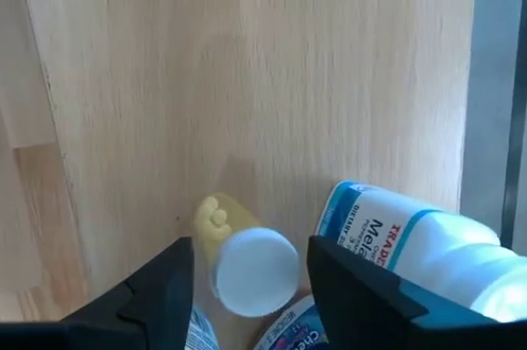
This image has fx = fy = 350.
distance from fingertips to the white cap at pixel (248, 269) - 0.5 inches
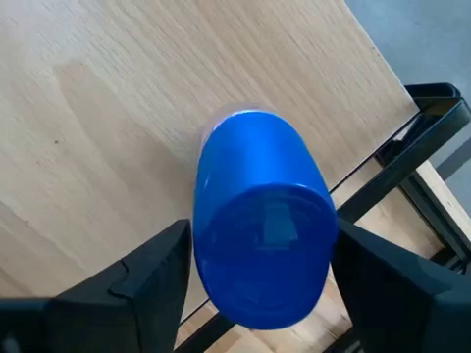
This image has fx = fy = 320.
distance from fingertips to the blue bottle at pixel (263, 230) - 1.1 inches
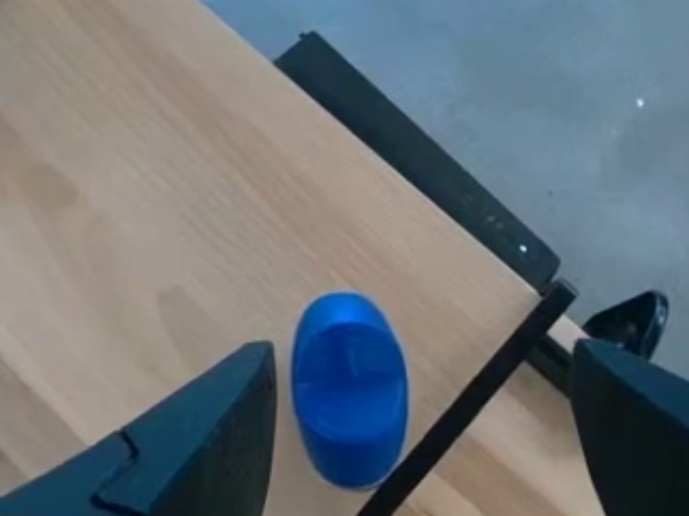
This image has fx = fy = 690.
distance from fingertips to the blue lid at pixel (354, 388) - 5.1 inches
